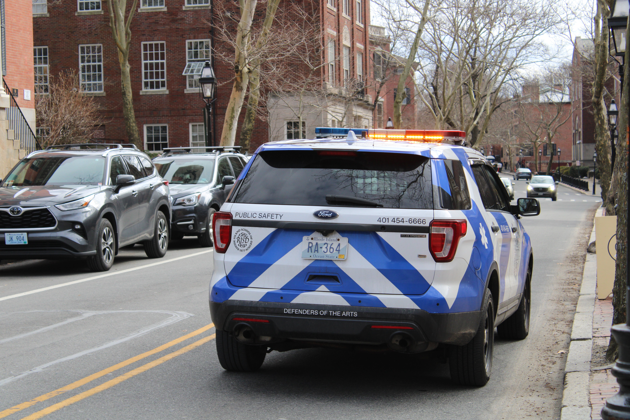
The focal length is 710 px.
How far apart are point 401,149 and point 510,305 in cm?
223

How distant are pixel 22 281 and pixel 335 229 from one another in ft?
25.5

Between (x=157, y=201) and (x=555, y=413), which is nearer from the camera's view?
(x=555, y=413)

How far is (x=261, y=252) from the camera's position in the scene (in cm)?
503

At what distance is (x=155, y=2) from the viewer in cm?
4091

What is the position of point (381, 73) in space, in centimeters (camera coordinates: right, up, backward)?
(404, 821, -4297)

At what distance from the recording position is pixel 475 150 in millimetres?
6398

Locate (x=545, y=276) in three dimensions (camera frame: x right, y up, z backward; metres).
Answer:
(3.83, -1.11, -11.82)

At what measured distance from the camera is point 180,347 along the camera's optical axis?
6.71 metres

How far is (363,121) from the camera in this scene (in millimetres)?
48594

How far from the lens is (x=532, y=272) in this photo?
12.2 meters

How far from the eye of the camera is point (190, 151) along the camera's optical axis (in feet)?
59.3

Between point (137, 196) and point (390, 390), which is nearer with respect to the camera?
point (390, 390)

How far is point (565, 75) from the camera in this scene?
252 ft

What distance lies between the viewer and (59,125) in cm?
2780

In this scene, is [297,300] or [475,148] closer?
[297,300]

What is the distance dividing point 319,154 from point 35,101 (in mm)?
27144

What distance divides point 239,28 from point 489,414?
23.3 metres

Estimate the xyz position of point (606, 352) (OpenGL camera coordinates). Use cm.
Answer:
(251, -123, -616)

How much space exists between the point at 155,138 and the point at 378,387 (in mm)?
38212

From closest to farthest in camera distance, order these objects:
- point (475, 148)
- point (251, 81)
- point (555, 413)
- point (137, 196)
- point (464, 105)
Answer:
point (555, 413), point (137, 196), point (251, 81), point (475, 148), point (464, 105)

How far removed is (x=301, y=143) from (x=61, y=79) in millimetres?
31067

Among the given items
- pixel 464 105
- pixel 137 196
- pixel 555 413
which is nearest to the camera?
pixel 555 413
